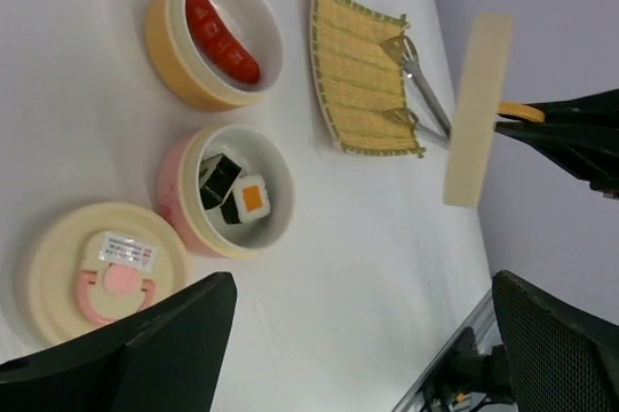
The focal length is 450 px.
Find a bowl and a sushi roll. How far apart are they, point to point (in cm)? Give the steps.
Bowl: at (182, 64), depth ≈ 34.9 cm
Sushi roll: at (220, 172), depth ≈ 35.4 cm
Offset across the image ≈ 8.9 cm
Depth offset = 35.4 - 34.9 = 0.5 cm
Distance = √(offset across the image² + depth offset²) = √(8.9² + 0.5²) = 8.9 cm
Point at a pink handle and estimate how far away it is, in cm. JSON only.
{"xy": [85, 278], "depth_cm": 30.1}
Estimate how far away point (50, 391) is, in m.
0.06
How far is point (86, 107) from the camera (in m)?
0.33
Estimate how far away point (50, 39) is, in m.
0.31
